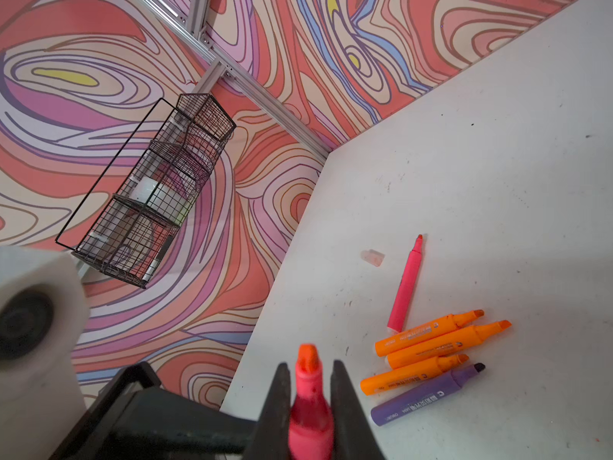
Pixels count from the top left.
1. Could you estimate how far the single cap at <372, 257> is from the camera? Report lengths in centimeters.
39.8 centimeters.
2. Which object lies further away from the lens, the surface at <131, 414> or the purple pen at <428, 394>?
The purple pen at <428, 394>.
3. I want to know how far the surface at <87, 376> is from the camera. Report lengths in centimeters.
51.1 centimeters.
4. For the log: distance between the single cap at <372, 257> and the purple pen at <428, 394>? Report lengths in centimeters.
19.4 centimeters.
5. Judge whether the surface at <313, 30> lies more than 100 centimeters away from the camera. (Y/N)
N.
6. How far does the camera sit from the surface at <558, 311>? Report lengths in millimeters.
197 millimeters.
